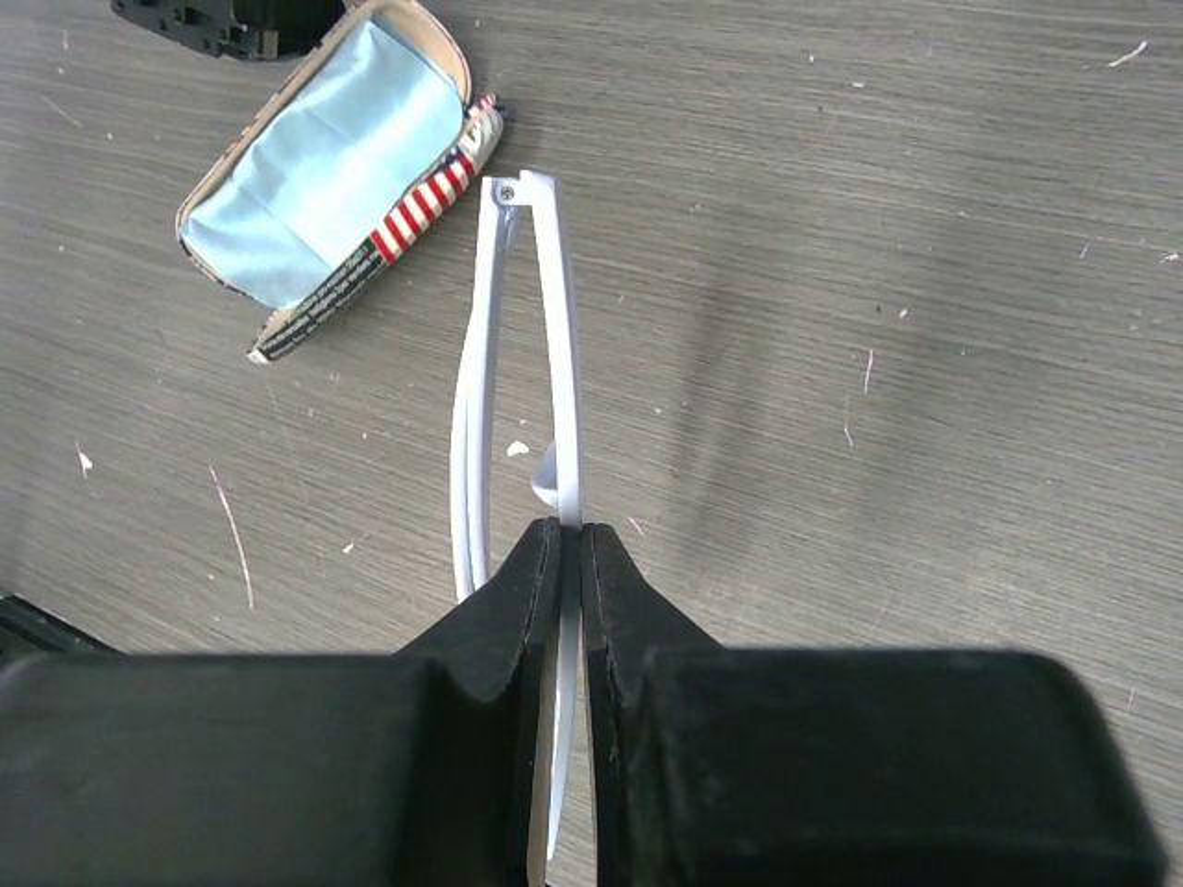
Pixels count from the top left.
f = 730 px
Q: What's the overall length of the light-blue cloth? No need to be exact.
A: Roughly 130 millimetres at its longest.
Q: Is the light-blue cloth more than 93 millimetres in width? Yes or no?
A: No.
